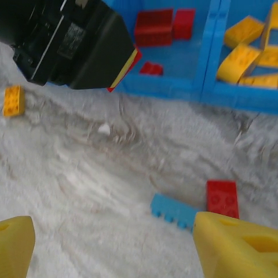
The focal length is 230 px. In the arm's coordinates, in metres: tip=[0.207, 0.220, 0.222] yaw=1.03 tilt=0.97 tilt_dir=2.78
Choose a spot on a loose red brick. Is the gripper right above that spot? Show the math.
Loose red brick: at (222, 198)
Going straight down, the gripper lands at: (156, 248)
Gap right in the picture: about 0.082 m
Gap up in the picture: about 0.049 m
Picture right, in the arm's axes = (cos(yaw), sin(yaw)) = (cos(1.03), sin(1.03)) = (0.515, 0.857)
Picture up, in the arm's axes = (-sin(yaw), cos(yaw)) = (-0.857, 0.515)
Move = gap right * picture right + gap up * picture up = 0.082 * (0.515, 0.857) + 0.049 * (-0.857, 0.515) = (0.000, 0.096) m
New position = tip + move = (0.207, 0.220) + (0.000, 0.096) = (0.207, 0.316) m
Length of the move = sqrt(0.000^2 + 0.096^2) = 0.096 m
Lined up (within 0.02 m)? 0.096 >= 0.02, so no
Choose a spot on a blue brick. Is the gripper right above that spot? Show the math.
Blue brick: at (174, 211)
Going straight down, the gripper lands at: (156, 248)
Gap right in the picture: about 0.026 m
Gap up in the picture: about 0.037 m
Picture right, in the arm's axes = (cos(yaw), sin(yaw)) = (cos(1.03), sin(1.03)) = (0.515, 0.857)
Picture up, in the arm's axes = (-sin(yaw), cos(yaw)) = (-0.857, 0.515)
Move = gap right * picture right + gap up * picture up = 0.026 * (0.515, 0.857) + 0.037 * (-0.857, 0.515) = (-0.018, 0.041) m
New position = tip + move = (0.207, 0.220) + (-0.018, 0.041) = (0.189, 0.261) m
Length of the move = sqrt((-0.018)^2 + 0.041^2) = 0.045 m
Lined up (within 0.02 m)? 0.045 >= 0.02, so no
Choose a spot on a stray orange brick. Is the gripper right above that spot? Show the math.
Stray orange brick: at (13, 101)
Going straight down, the gripper lands at: (156, 248)
Gap right in the picture: about -0.227 m
Gap up in the picture: about 0.244 m
Picture right, in the arm's axes = (cos(yaw), sin(yaw)) = (cos(1.03), sin(1.03)) = (0.515, 0.857)
Picture up, in the arm's axes = (-sin(yaw), cos(yaw)) = (-0.857, 0.515)
Move = gap right * picture right + gap up * picture up = -0.227 * (0.515, 0.857) + 0.244 * (-0.857, 0.515) = (-0.326, -0.069) m
New position = tip + move = (0.207, 0.220) + (-0.326, -0.069) = (-0.119, 0.151) m
Length of the move = sqrt((-0.326)^2 + (-0.069)^2) = 0.333 m
Lined up (within 0.02 m)? 0.333 >= 0.02, so no
